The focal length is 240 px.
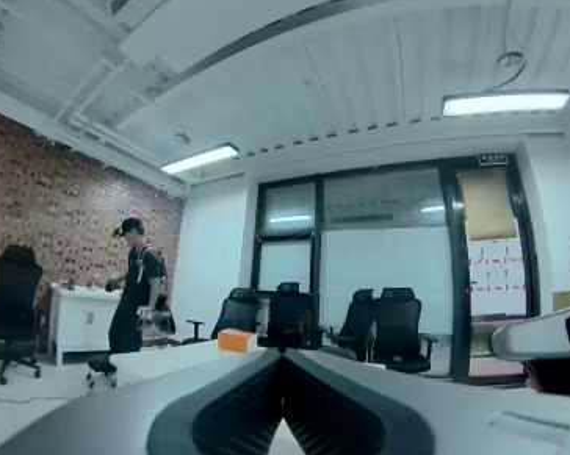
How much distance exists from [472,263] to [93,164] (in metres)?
4.618

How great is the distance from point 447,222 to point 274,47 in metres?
2.462

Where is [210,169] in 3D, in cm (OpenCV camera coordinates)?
(-119.3, -93.9, 365.2)

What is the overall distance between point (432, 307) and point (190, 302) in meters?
3.162

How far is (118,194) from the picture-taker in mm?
2794

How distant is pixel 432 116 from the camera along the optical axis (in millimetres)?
2218

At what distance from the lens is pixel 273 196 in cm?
350.7

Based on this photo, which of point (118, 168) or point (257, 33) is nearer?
point (257, 33)

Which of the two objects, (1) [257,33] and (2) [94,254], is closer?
(1) [257,33]

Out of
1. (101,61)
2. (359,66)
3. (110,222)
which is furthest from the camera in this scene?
(110,222)

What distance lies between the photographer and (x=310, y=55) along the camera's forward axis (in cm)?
171.2

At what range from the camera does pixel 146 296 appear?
67.72 inches

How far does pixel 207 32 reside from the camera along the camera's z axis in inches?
48.37

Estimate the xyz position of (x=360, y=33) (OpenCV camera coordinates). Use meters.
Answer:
(0.579, -1.471, 1.462)

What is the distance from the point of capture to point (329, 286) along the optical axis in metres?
2.791

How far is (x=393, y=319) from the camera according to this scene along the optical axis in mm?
2154

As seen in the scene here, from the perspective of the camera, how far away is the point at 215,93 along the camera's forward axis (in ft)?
7.107

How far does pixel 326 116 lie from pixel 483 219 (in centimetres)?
209.7

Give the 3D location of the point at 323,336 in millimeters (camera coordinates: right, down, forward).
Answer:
(459, 1301, 2630)

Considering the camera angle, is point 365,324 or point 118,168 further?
point 118,168

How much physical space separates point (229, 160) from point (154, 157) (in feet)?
3.621

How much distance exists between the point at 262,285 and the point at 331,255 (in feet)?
3.387

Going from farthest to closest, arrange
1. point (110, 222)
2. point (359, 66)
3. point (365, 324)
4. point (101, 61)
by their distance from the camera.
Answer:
point (110, 222) → point (365, 324) → point (359, 66) → point (101, 61)
